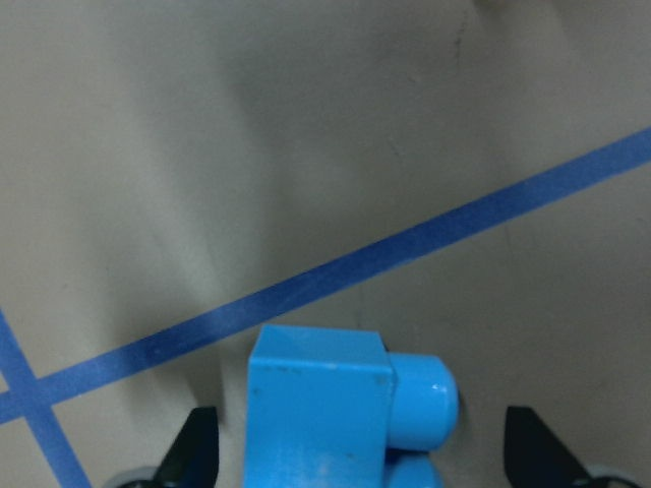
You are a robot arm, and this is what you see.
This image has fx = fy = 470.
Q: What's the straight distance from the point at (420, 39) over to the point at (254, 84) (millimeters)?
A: 52 millimeters
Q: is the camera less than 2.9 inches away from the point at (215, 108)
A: No
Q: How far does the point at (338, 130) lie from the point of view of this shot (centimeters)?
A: 14.6 centimeters
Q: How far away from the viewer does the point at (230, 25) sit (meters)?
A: 0.142 meters
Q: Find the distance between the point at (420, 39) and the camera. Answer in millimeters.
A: 143 millimeters
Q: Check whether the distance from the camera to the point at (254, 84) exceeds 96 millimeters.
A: Yes
